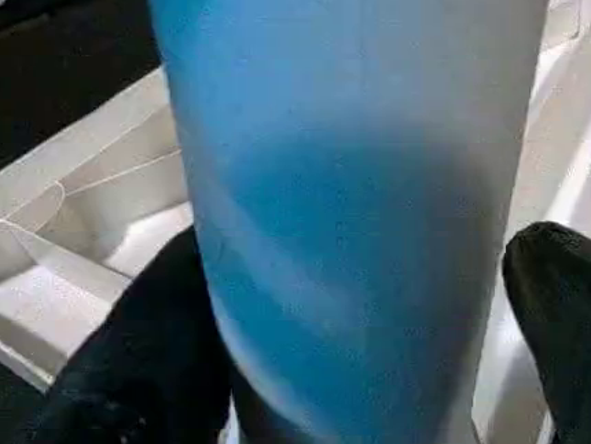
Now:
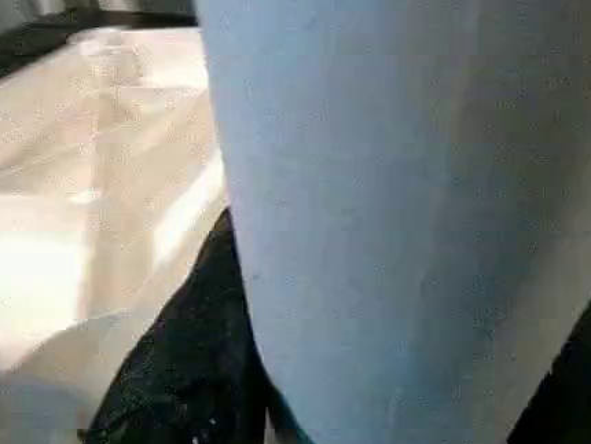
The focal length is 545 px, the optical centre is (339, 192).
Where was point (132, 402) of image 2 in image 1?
on the gripper
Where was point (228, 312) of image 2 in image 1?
on the gripper
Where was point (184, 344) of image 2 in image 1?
on the gripper
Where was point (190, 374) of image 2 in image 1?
on the gripper
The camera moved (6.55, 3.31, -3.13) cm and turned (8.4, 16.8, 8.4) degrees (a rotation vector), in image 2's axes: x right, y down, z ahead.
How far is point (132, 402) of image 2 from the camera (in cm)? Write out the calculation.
Same point in image 1: it moves with the camera, so can't triangulate
Depth by eye ≈ 5.9 cm
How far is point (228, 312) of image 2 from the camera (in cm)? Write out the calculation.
Same point in image 1: it moves with the camera, so can't triangulate
Depth by eye ≈ 7.2 cm
